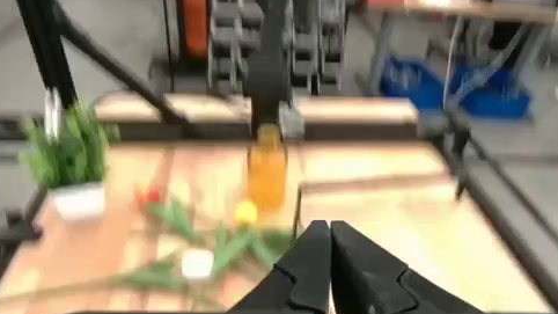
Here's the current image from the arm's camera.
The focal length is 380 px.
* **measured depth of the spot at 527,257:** 540 millimetres
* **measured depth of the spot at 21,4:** 558 millimetres
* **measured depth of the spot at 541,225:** 1819 millimetres
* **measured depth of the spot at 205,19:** 2578 millimetres
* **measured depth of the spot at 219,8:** 2237 millimetres
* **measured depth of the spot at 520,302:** 499 millimetres
